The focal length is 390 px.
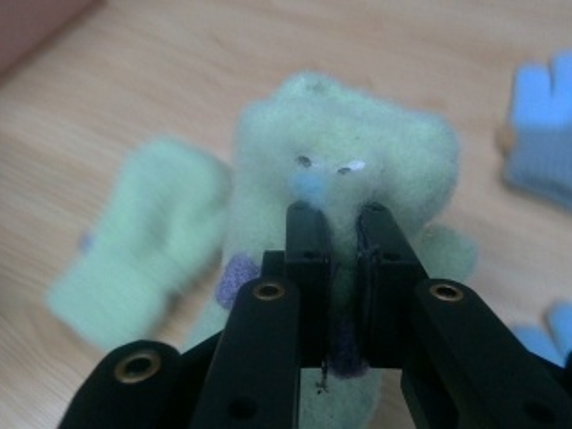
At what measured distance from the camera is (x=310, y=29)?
29.8 centimetres

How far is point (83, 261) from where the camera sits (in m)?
0.195

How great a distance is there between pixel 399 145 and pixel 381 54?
21.0 cm

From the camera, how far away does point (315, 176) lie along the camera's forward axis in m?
0.095

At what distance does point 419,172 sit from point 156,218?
14.3 centimetres

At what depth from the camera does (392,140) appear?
0.312ft

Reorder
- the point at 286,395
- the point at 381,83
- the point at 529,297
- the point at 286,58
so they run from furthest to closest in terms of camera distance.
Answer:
the point at 286,58 > the point at 381,83 > the point at 529,297 > the point at 286,395

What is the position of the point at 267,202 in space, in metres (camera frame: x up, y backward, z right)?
(0.003, -0.098, -0.005)

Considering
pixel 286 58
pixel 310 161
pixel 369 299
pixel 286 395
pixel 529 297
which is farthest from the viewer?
pixel 286 58

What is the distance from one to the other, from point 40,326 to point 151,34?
23.1 centimetres

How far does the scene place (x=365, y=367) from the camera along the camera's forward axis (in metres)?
0.085

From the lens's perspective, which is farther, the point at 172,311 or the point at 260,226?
the point at 172,311

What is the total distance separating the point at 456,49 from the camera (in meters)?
0.271

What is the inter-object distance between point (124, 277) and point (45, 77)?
204 mm

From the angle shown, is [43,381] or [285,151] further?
[43,381]

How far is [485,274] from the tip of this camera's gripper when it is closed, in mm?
119

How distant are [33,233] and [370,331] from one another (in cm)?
22.3

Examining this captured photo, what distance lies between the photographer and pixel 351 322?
0.088m

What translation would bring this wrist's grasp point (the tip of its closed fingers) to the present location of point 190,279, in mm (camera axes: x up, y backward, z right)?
(-25, -79, -58)

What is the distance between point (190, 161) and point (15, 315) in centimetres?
12.0

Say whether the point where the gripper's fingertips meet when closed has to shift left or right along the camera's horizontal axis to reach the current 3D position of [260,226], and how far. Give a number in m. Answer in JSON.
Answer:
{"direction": "left", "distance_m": 0.018}

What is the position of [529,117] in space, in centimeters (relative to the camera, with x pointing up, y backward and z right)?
(5.8, -22.5, 14.5)

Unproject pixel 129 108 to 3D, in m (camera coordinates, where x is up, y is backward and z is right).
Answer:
(0.074, -0.272, -0.109)

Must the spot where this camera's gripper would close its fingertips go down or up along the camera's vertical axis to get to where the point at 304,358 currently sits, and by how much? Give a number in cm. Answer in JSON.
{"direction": "down", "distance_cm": 2.2}

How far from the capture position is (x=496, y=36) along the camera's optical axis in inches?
10.78

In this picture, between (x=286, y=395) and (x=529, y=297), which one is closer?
(x=286, y=395)

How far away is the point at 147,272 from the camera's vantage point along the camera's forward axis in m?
0.186
